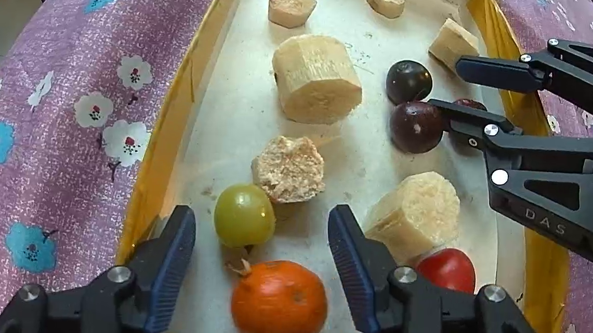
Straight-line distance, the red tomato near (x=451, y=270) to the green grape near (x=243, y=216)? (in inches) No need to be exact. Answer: 4
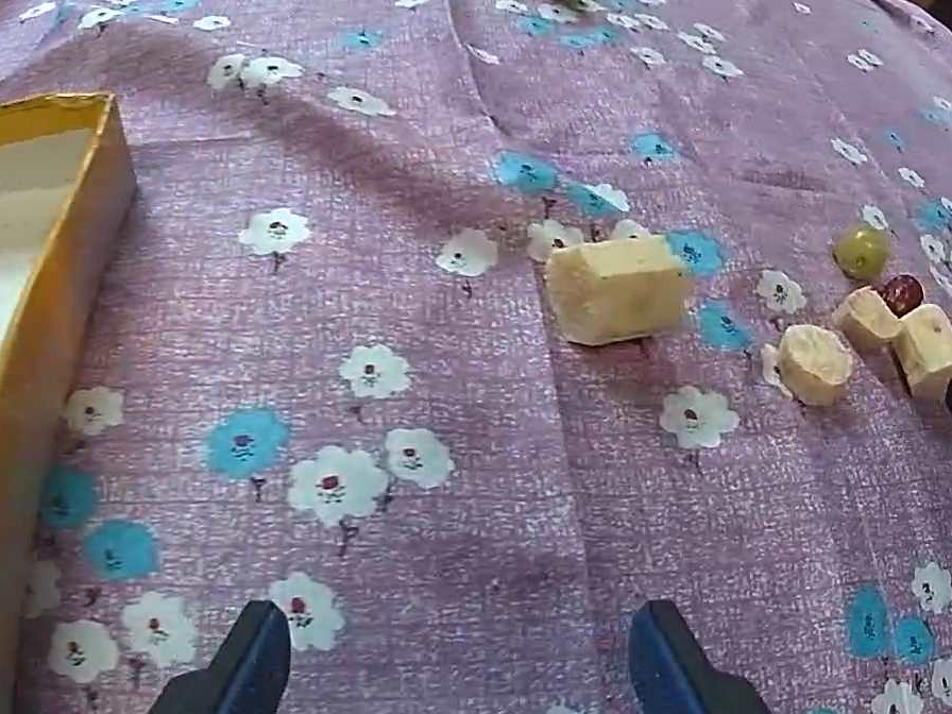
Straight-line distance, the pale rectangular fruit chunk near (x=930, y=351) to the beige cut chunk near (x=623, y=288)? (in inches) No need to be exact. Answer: 5
